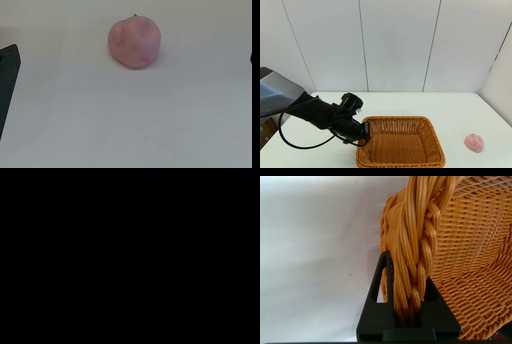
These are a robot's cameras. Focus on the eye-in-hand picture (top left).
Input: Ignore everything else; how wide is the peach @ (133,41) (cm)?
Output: 6.6 cm
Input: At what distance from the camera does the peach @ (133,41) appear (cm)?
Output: 36.5 cm
